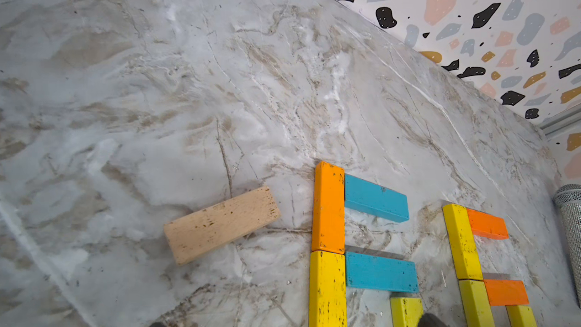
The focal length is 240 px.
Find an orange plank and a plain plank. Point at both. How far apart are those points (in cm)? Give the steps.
Orange plank: at (507, 292), depth: about 30.8 cm
Plain plank: at (211, 227), depth: about 18.1 cm
Gap in the image plane: about 35.5 cm
Depth gap = 30.8 - 18.1 = 12.7 cm
Distance = sqrt(gap in the image plane^2 + depth gap^2) = sqrt(35.5^2 + 12.7^2) = 37.7 cm
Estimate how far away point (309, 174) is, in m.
0.255
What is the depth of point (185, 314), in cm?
16.9
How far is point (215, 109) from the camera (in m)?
0.232
